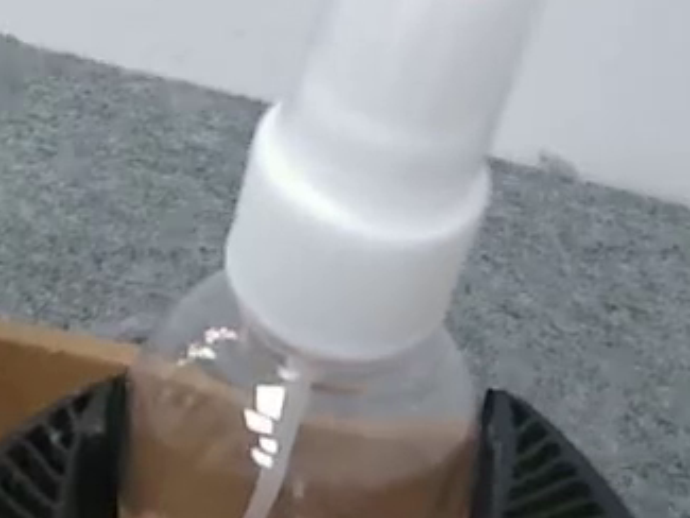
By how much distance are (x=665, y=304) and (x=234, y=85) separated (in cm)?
18.1

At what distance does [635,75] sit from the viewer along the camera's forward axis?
34.1 centimetres

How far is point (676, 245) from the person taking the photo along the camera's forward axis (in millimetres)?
312

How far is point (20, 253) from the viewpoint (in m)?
0.302

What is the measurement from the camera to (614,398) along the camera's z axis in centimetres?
26.0

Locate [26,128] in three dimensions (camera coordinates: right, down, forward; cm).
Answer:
(-11.8, -4.8, 34.4)

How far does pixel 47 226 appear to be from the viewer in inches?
12.30

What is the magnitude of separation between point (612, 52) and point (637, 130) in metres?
0.033

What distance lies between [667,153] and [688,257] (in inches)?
2.46

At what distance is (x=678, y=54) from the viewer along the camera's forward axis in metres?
0.334

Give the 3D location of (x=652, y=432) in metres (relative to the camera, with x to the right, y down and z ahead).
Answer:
(0.077, 0.043, 0.254)

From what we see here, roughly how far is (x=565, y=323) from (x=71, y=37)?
0.734ft

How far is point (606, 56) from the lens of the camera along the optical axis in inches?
13.33

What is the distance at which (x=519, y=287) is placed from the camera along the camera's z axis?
0.935 feet
